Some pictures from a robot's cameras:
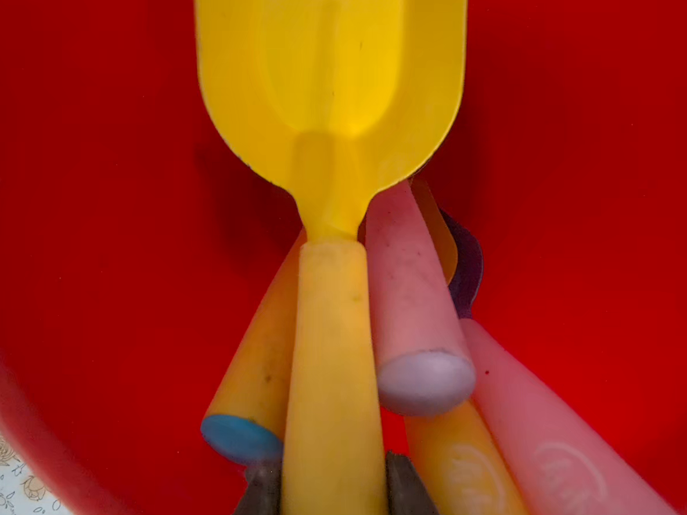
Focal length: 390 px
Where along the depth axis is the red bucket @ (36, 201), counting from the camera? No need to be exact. 9 cm
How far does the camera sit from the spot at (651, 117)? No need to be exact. 13 cm
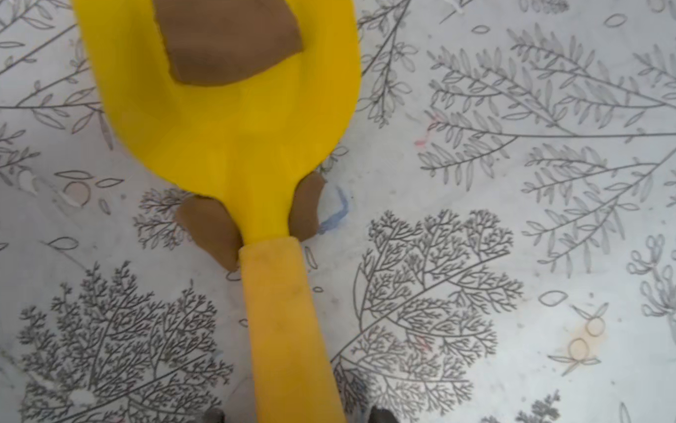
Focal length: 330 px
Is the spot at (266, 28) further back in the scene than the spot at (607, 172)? No
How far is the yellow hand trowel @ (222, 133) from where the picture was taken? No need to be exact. 9 cm
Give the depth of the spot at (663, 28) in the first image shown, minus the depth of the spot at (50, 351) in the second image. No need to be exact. 4 cm
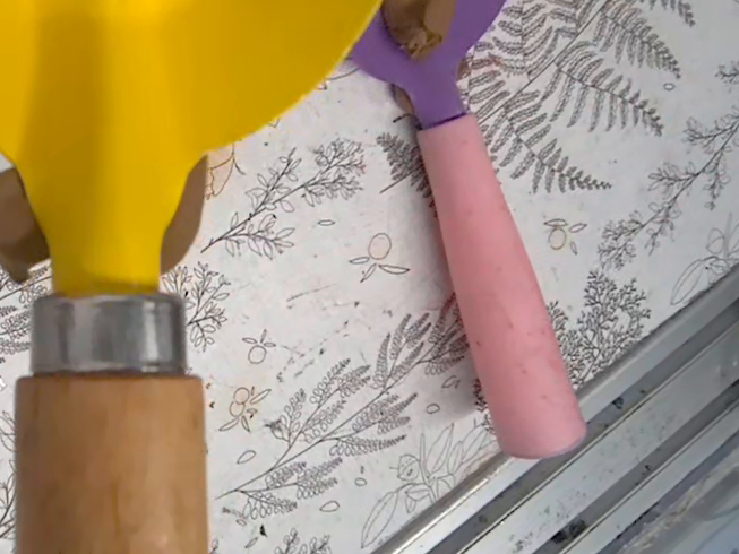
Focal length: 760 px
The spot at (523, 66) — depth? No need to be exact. 29 cm
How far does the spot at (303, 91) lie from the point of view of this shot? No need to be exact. 9 cm
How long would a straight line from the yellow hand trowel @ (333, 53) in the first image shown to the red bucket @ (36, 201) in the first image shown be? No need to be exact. 8 cm
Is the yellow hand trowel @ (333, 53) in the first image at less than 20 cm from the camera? Yes
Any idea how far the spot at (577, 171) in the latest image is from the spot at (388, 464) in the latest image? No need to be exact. 12 cm
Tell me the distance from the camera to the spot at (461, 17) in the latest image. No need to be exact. 25 cm
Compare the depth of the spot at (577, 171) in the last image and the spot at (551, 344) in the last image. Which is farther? The spot at (577, 171) in the last image
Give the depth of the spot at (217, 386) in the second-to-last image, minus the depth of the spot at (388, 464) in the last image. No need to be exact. -19 cm
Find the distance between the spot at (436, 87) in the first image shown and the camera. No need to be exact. 11 cm
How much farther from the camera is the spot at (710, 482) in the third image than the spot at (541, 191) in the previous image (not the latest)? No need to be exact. 25 cm
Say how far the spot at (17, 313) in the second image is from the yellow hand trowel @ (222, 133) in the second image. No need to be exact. 7 cm
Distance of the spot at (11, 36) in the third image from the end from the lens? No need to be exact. 8 cm
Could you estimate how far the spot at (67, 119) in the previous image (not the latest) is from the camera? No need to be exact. 9 cm
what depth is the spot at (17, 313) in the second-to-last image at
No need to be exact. 8 cm
